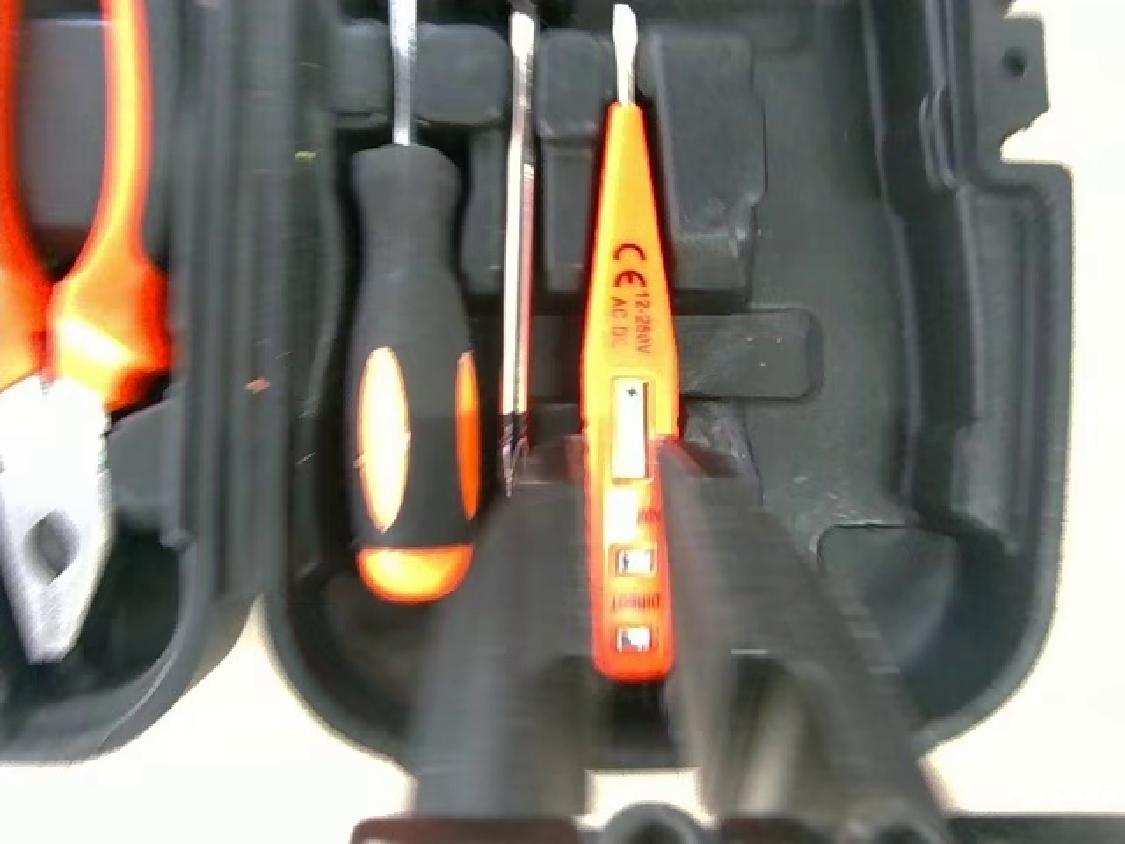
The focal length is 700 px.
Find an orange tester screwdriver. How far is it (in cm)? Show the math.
Position in the image: (630, 377)
Endpoints: (584, 343), (674, 343)
Size in the image = 674 - 584 = 90 px
True size ≈ 1.5 cm
Distance from the camera = focal length · true size / size in the image = 700 · 1.5 / 90 = 11.7 cm
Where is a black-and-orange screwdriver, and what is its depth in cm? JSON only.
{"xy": [412, 396], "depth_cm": 12.1}
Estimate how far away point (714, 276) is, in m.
0.130
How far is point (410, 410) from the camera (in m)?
0.121
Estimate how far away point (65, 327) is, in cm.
12.4
